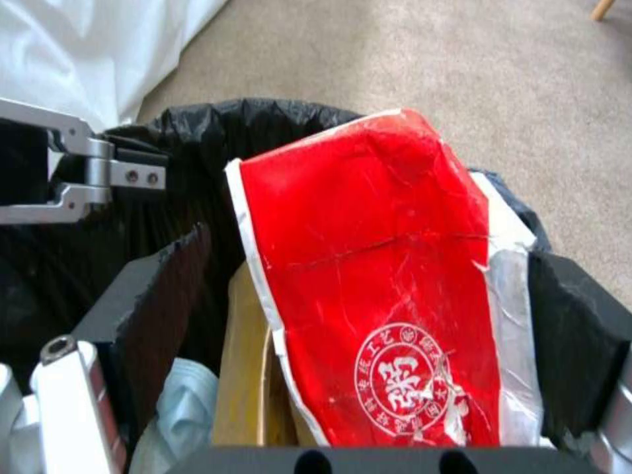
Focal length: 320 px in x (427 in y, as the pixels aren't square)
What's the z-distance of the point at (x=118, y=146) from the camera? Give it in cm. 16.6
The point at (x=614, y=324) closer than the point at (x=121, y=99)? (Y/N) Y.
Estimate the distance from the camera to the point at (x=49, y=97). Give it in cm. 43.1
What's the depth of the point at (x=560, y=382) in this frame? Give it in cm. 8.3
